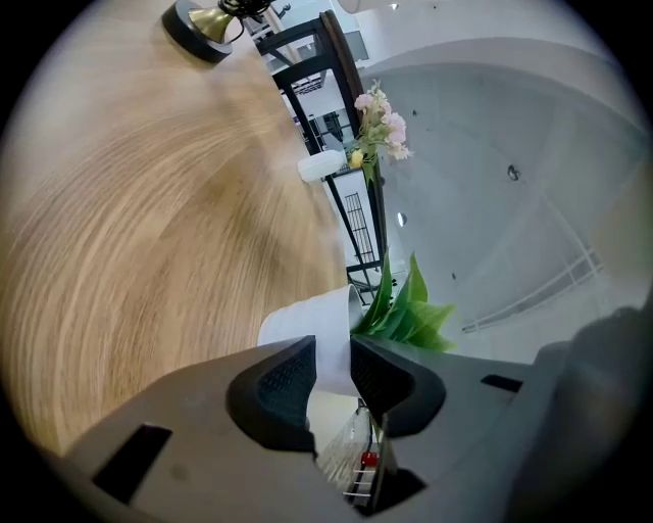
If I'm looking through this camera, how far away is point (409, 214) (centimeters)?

579.6

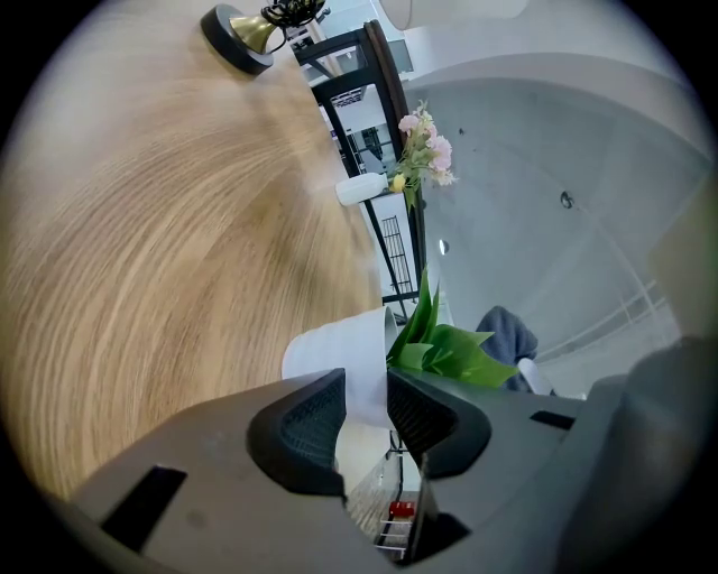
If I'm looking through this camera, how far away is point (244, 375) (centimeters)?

9.8

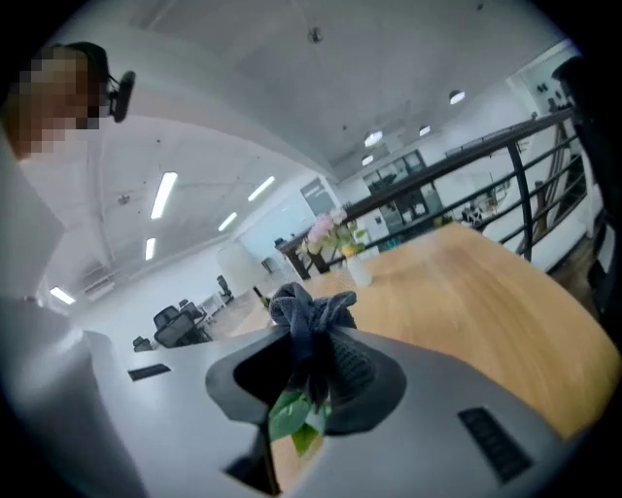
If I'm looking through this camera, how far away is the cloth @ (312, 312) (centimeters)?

10.1

